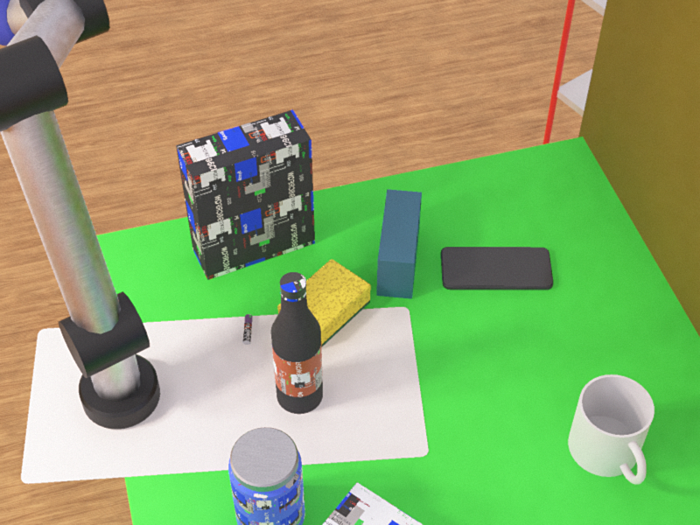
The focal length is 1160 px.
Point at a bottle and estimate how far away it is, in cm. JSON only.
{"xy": [297, 349], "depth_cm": 136.9}
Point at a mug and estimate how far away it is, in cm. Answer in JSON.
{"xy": [616, 416], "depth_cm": 146.3}
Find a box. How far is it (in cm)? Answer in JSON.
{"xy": [248, 192], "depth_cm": 152.3}
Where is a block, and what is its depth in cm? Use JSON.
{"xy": [398, 244], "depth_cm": 155.7}
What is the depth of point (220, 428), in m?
1.462
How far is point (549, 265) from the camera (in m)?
1.623
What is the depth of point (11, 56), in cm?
115.4
